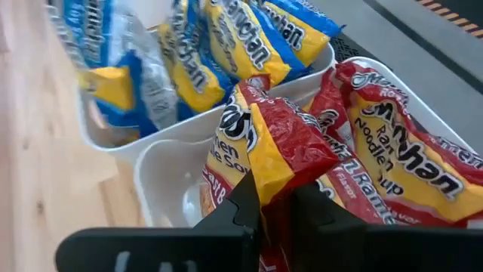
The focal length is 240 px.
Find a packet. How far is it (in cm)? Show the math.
Location: (252, 52)
Endpoints: (220, 64), (272, 25)
Apparent size = √((272 − 220)² + (64 − 25)²) = 65 px
Real size ≈ 4.9 cm
Distance = focal length × real size / apparent size = 240 × 4.9 / 65 = 18.1 cm
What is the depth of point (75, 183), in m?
0.235
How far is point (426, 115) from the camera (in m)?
0.158
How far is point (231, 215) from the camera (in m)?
0.064
